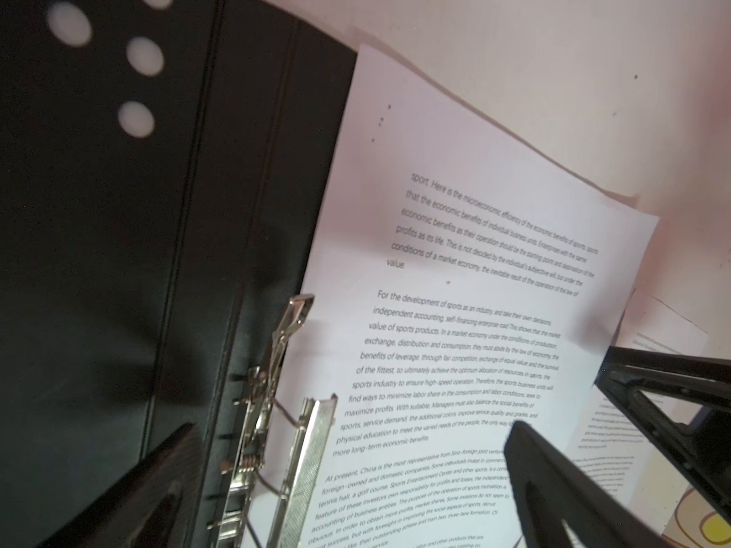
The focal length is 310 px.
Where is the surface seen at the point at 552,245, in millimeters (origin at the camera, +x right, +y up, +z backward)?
(104, 15, -177)

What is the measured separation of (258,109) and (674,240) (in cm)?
31.7

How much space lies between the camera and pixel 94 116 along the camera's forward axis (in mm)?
73

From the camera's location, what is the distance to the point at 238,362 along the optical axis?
10.8cm

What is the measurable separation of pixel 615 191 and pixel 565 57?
0.090 meters

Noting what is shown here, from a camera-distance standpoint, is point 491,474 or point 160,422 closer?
point 160,422

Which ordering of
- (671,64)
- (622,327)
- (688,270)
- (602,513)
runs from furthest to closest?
(688,270) → (622,327) → (671,64) → (602,513)

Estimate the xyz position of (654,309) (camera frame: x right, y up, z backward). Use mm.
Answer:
(239, -28, -270)

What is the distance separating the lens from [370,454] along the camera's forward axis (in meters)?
0.152

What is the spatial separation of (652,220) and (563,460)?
0.736 feet

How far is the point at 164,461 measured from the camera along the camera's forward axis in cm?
7.5

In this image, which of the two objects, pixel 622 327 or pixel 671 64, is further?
pixel 622 327

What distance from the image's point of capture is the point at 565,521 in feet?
0.242

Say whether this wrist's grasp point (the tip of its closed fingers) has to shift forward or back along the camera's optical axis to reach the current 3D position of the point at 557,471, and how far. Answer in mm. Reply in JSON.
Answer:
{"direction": "back", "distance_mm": 18}

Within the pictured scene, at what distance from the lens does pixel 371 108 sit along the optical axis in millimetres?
106

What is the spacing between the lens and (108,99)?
2.88 inches

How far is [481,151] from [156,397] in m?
0.152

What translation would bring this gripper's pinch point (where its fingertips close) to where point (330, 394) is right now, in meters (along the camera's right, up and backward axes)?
(-0.009, 0.002, -0.035)

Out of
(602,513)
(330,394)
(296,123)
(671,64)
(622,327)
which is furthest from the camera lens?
(622,327)

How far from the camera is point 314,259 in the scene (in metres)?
0.110

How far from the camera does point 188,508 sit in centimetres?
8.6

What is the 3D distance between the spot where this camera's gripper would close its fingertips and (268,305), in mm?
50

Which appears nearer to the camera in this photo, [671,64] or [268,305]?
[268,305]

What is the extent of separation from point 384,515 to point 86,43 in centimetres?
21.8

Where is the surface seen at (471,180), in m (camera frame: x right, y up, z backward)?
(0.046, 0.038, -0.136)

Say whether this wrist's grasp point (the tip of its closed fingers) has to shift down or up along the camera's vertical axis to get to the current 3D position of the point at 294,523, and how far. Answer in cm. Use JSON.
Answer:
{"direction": "down", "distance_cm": 3.2}

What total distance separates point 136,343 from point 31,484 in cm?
5.0
